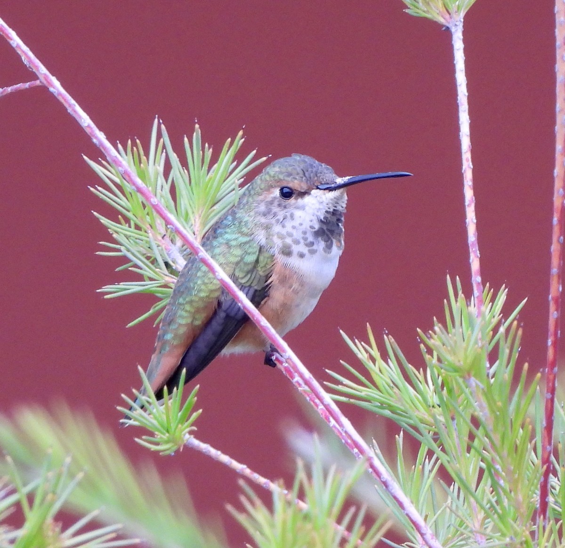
Is pixel x=563, y=380 in front of the hummingbird seen at x=261, y=265, as seen from the camera?
A. No
B. Yes
B
Tell me: pixel x=319, y=265 or pixel x=475, y=349, which is nearer the camera?
A. pixel x=319, y=265
B. pixel x=475, y=349
B
depth of pixel x=324, y=235
A. 0.486 metres
B. 0.222 metres
C. 1.064 metres
B
